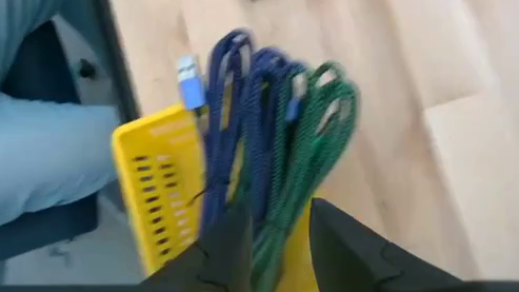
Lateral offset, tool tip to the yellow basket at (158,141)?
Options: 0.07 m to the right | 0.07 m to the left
0.07 m to the left
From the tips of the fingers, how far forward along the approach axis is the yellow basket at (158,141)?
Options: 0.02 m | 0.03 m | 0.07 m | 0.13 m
0.13 m
